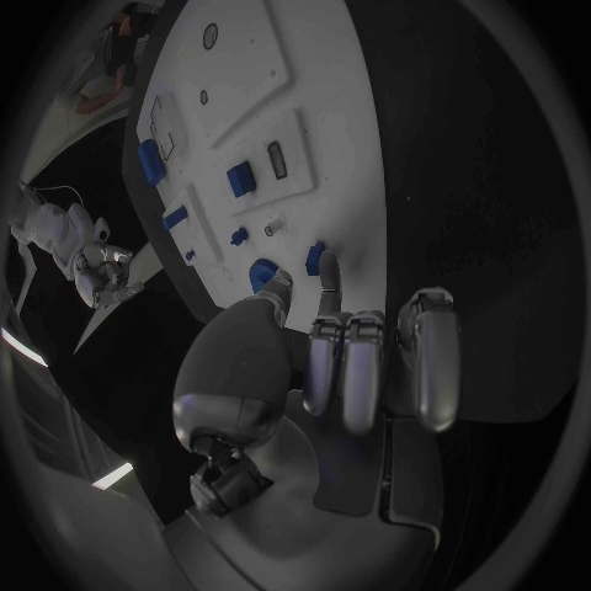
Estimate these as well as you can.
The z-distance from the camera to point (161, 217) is three hundred fifteen millimetres.
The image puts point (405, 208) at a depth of one hundred one millimetres.
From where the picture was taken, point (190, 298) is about five hundred thirty-seven millimetres away.
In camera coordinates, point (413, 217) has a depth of one hundred one millimetres.
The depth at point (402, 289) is one hundred thirty-eight millimetres.
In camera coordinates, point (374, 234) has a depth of one hundred twenty millimetres.
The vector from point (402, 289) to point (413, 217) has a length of fifty-six millimetres.
